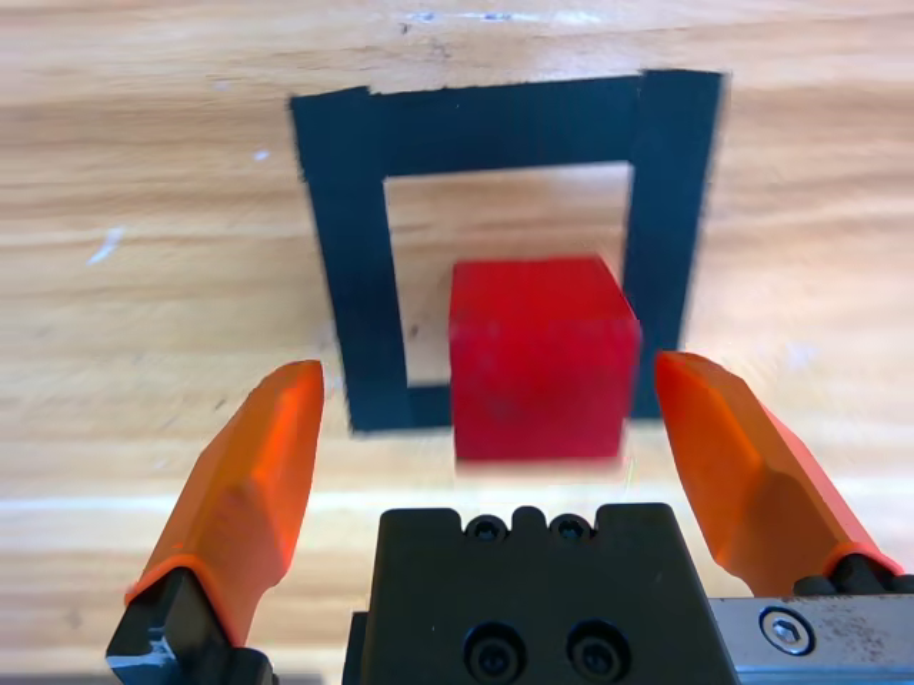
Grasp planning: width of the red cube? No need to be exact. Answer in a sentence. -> The real width of the red cube is roughly 4 centimeters.
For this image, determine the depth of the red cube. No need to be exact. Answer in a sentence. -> The estimated depth of the red cube from the camera is 12 centimeters.
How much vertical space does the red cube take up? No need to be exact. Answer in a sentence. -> The red cube rises 4 centimeters from the table.
